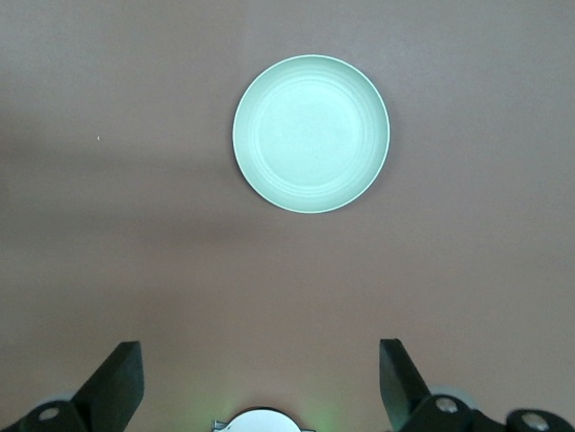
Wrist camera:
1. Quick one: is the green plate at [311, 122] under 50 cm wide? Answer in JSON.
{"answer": true}
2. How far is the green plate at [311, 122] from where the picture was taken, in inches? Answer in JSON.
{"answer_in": 23.2}
